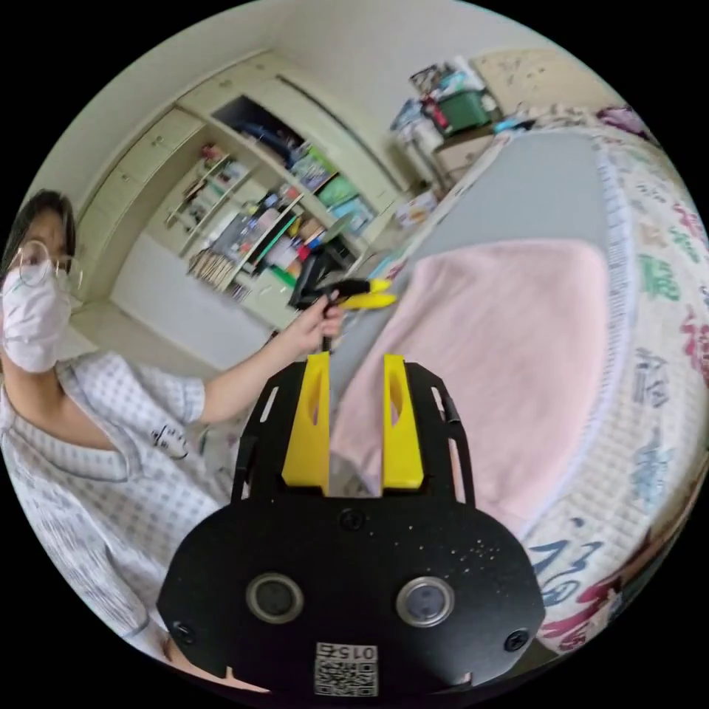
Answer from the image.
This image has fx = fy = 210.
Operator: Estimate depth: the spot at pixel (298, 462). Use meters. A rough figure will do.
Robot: 0.07 m
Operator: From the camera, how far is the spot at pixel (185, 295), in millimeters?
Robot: 2080 mm
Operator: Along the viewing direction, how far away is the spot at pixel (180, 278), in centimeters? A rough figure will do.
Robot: 196 cm
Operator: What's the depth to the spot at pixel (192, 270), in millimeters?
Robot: 1637 mm
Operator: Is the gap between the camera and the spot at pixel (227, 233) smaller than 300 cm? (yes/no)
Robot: yes
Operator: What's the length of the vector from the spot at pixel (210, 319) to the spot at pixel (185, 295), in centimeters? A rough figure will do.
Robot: 47 cm
